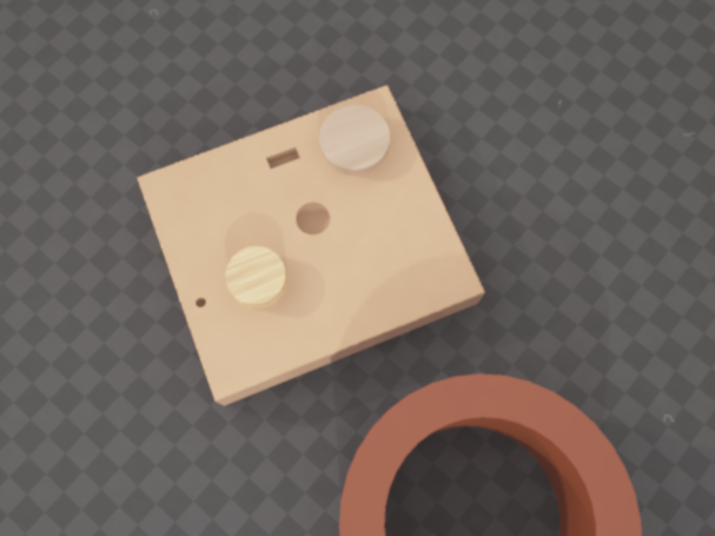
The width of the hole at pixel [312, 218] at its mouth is 1.6 cm.
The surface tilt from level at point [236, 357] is 0 deg.
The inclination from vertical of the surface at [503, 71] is 90 deg.
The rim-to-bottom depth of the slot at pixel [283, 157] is 0.7 cm.
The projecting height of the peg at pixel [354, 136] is 0.7 cm.
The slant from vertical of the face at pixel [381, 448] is 90 deg.
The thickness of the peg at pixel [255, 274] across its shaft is 2.5 cm.
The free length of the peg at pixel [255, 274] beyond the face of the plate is 0.9 cm.
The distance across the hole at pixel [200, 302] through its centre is 0.5 cm.
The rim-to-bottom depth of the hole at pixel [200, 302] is 0.5 cm.
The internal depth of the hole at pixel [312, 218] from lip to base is 0.7 cm.
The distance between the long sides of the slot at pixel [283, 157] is 0.6 cm.
